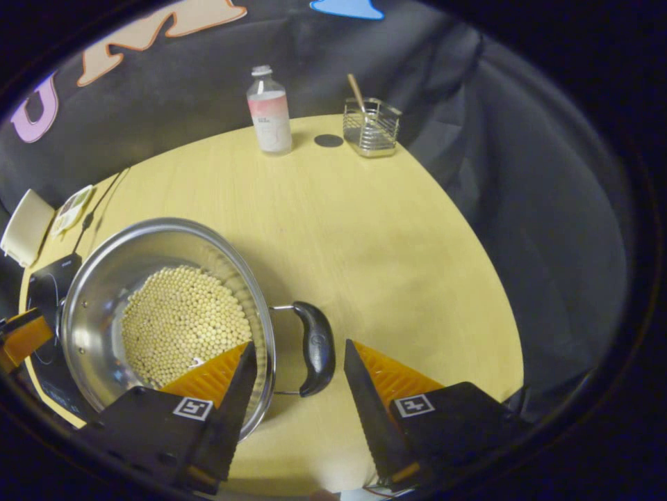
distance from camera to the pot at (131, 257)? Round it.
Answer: 19 centimetres
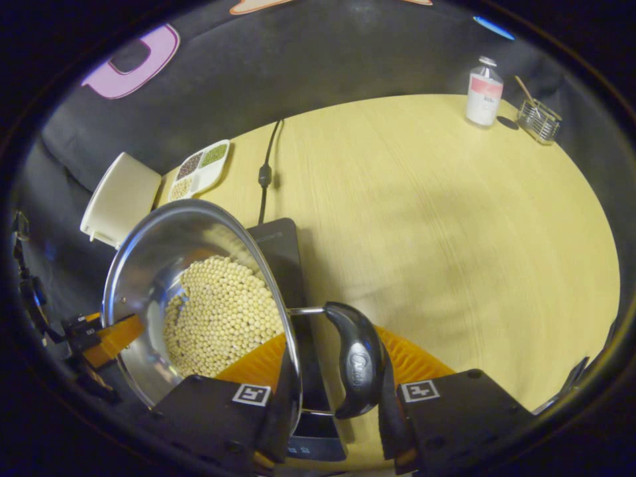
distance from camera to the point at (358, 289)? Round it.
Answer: 21 centimetres
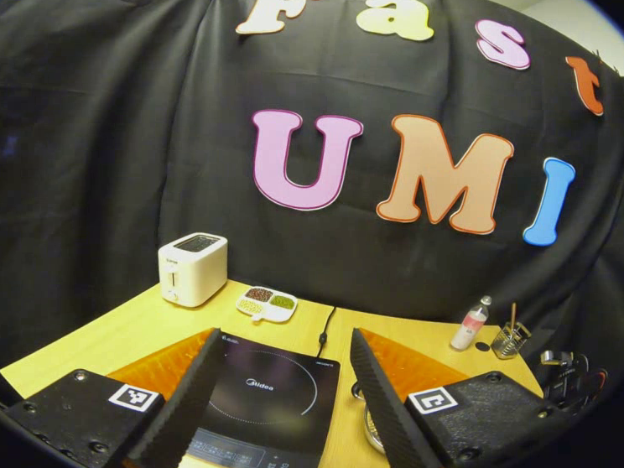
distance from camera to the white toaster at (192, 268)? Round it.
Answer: 56 centimetres
